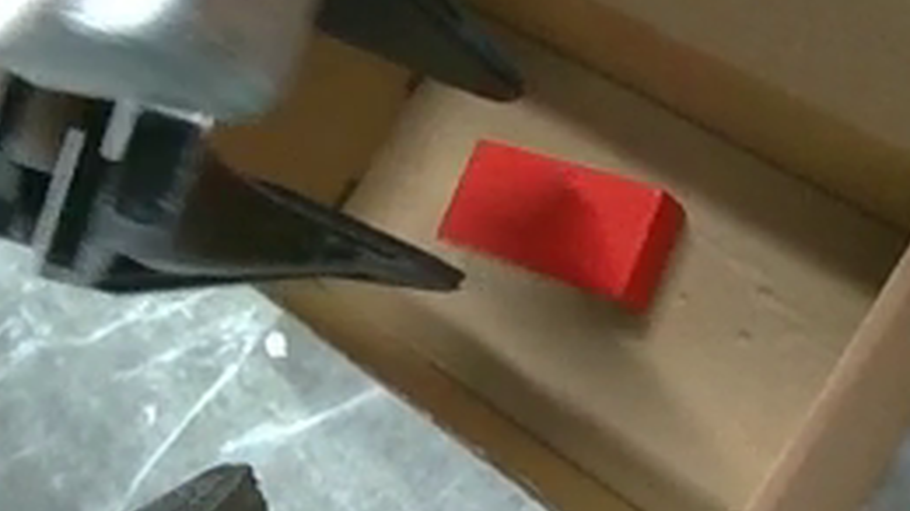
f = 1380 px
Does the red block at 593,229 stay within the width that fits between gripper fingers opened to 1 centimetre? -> No
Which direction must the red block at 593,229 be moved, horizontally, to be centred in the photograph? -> left
